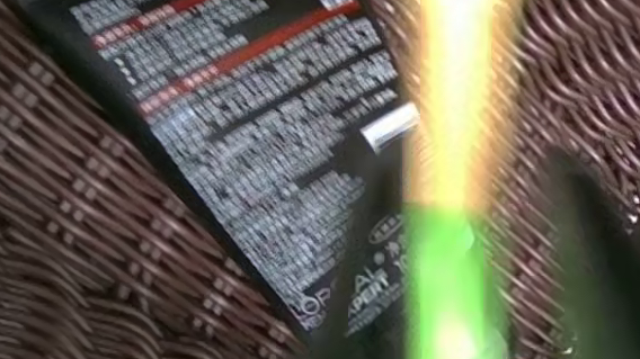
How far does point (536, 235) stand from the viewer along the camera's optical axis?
0.24 meters

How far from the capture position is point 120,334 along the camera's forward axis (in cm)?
17.0

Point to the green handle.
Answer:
(447, 335)

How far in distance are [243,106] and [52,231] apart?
0.06 metres

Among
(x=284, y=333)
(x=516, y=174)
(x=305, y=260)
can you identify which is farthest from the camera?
(x=516, y=174)

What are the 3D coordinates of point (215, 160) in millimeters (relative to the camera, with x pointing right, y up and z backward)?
(-22, 4, -160)

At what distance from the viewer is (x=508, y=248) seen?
237mm

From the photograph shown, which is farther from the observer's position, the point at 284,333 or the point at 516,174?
the point at 516,174

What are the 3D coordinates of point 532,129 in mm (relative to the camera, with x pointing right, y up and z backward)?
(71, 17, -236)

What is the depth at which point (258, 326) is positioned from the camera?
0.657 ft

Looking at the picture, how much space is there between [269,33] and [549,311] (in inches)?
5.65

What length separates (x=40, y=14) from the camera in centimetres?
16.3

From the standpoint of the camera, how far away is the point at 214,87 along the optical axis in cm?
16.3

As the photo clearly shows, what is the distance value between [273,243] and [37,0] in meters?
0.07

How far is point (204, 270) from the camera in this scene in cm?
19.2

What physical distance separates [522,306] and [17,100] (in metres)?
0.16

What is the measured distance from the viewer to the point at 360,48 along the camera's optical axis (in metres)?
0.17

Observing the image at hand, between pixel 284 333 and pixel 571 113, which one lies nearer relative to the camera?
pixel 284 333
